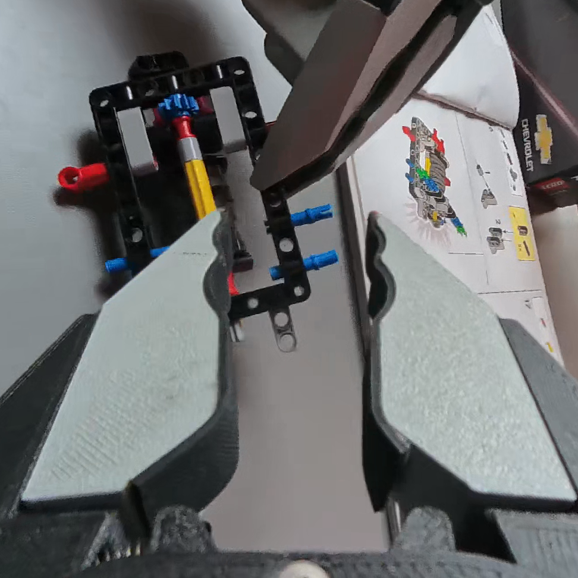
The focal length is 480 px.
[INFO] depth to pixel (135,548) (cm): 6.9
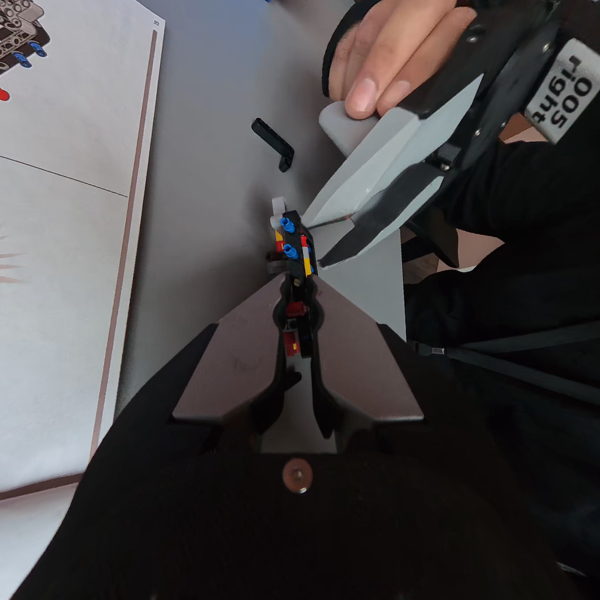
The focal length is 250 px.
[INFO] depth to pixel (432,429) (cm): 6.2
